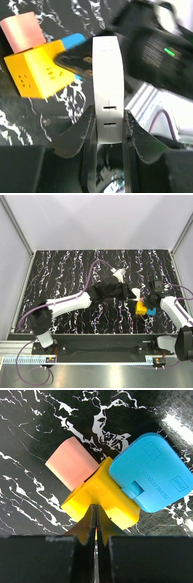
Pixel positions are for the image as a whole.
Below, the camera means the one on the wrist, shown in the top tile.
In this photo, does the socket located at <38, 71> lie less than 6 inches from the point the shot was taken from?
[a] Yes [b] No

b

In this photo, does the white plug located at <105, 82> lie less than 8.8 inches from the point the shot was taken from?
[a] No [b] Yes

b

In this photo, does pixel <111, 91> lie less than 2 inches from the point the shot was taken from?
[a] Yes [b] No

b

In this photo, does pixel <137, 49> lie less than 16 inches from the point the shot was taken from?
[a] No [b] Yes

b

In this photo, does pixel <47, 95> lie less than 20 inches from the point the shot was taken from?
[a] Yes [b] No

a

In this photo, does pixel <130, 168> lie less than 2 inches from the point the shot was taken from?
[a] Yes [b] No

b

